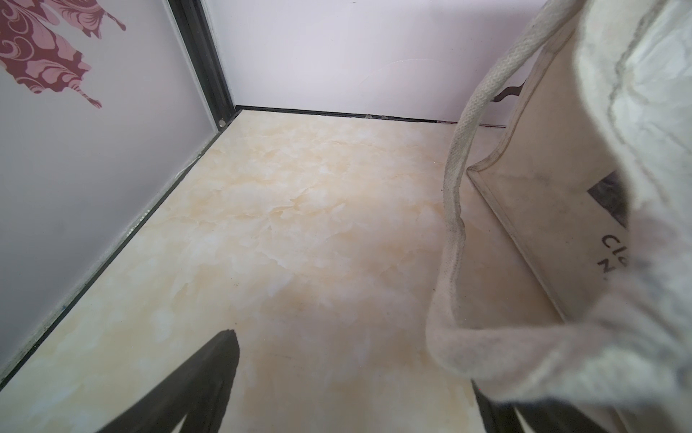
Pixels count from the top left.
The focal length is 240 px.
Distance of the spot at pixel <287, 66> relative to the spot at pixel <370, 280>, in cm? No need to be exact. 36cm.
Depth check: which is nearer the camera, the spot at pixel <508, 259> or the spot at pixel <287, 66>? The spot at pixel <508, 259>.
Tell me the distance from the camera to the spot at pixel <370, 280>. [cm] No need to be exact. 21cm.
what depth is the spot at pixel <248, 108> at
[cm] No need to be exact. 45cm.
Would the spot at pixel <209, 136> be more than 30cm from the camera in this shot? Yes.
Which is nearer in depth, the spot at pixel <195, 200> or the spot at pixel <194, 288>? The spot at pixel <194, 288>.
